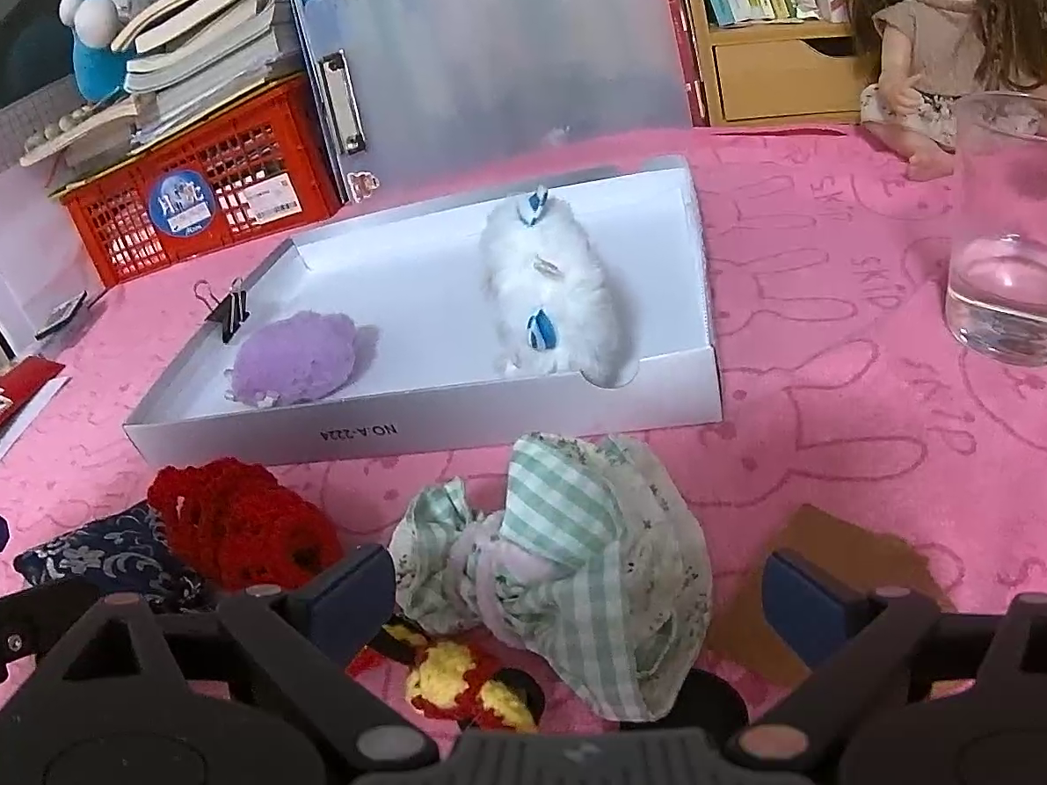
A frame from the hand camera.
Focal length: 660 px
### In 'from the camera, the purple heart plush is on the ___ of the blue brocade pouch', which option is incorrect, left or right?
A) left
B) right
A)

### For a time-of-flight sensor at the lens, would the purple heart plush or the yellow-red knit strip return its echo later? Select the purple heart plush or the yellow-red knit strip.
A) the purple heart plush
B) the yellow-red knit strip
A)

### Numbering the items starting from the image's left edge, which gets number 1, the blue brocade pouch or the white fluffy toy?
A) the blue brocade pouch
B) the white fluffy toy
A)

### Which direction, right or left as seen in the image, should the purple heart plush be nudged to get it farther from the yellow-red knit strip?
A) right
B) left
B)

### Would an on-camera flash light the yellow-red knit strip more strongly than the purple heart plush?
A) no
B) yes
B)

